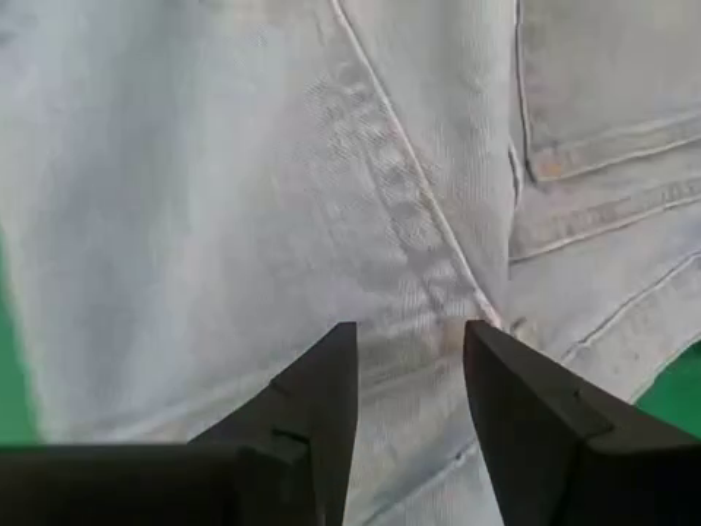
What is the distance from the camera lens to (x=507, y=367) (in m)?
0.08

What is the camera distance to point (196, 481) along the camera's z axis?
3.6 cm

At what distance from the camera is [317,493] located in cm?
6.0

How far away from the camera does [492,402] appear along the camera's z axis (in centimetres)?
9.2

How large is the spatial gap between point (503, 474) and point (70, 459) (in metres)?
0.08

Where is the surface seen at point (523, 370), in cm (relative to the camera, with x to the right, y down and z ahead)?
(2.9, 1.8, 7.8)

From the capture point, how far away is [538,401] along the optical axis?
0.07 meters

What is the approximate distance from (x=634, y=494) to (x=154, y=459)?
50 millimetres

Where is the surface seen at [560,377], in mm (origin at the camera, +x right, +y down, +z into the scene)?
(33, 18, 73)

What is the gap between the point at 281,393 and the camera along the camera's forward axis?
2.71 inches

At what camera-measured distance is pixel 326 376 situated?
75 millimetres

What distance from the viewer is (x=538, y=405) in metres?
0.07

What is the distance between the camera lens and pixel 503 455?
0.09 metres

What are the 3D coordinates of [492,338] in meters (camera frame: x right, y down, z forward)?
(0.029, 0.015, 0.094)

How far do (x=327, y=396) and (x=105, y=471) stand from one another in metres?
0.04
